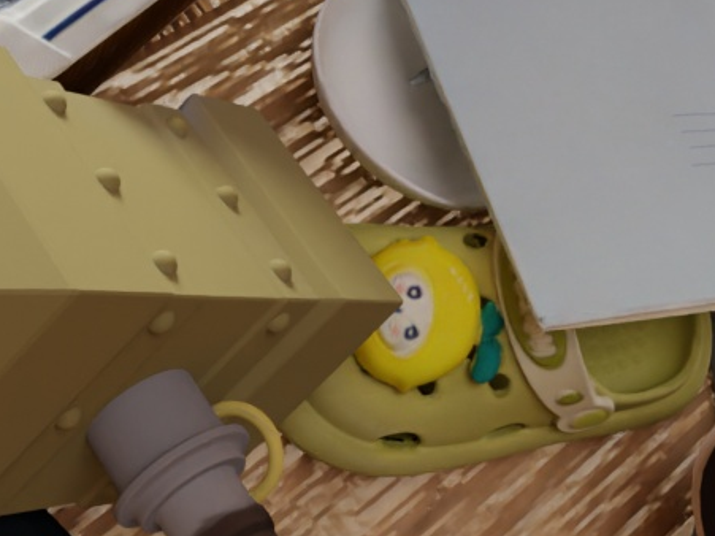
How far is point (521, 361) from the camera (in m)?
0.48
